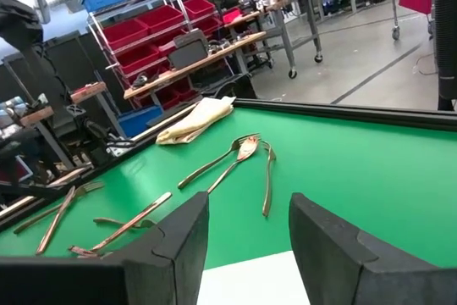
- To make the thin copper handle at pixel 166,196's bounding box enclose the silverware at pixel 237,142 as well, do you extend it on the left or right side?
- Right.
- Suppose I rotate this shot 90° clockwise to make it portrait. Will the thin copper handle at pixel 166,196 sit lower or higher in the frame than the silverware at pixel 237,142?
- Higher.
